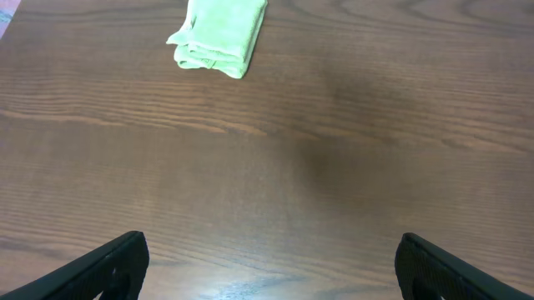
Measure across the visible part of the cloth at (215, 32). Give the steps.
Real size ≈ 12.3 cm
Edge pixels: (181, 26), (255, 40)
Size in the image = √((255 - 181)² + (40 - 26)²) = 75 px
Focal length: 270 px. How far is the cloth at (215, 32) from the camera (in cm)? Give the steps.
Depth = focal length · real size / size in the image = 270 · 12.3 / 75 = 44.3 cm
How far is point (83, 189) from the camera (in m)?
0.39
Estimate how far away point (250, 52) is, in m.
0.43
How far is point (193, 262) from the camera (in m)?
0.34
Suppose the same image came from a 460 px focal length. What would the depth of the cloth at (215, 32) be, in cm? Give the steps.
Depth = focal length · real size / size in the image = 460 · 12.3 / 75 = 75.4 cm
